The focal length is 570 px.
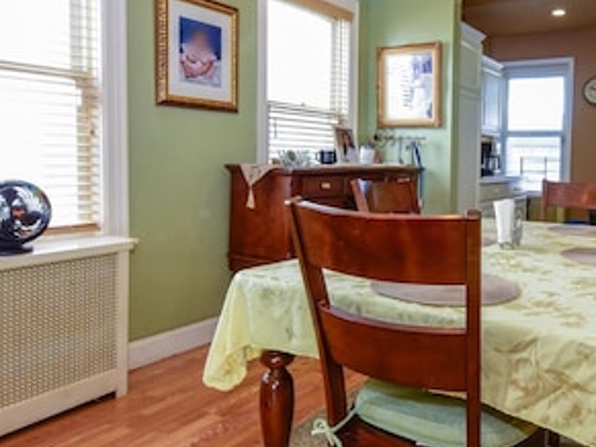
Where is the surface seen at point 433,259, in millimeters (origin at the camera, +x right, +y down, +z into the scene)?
(228, 59, 910)

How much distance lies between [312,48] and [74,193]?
5.85 ft

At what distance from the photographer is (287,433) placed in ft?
4.83

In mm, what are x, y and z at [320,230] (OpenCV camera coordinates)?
(51, 13, 1062)

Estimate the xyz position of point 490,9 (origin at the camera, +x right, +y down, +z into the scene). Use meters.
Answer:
(1.77, -1.96, 4.92)

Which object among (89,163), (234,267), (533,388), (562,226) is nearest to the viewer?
(533,388)

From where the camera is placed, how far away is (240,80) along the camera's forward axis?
3.27 meters

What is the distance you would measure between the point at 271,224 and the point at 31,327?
118 centimetres

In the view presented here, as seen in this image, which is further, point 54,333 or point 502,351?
point 54,333

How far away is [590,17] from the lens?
5.05 m

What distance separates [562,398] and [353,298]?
485 mm

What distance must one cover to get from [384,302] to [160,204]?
78.0 inches

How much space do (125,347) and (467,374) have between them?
1.93 meters

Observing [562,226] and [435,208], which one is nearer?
[562,226]

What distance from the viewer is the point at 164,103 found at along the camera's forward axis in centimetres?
293

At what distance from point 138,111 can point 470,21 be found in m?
3.82

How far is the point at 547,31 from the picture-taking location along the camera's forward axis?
5.69 meters

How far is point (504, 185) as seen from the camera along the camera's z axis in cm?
499

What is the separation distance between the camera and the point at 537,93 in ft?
19.3

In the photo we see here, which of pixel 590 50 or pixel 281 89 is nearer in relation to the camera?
pixel 281 89

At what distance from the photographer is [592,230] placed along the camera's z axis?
2027 millimetres

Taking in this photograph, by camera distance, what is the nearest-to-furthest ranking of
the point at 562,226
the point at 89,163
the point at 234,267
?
the point at 562,226
the point at 89,163
the point at 234,267

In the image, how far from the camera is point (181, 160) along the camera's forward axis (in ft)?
9.97
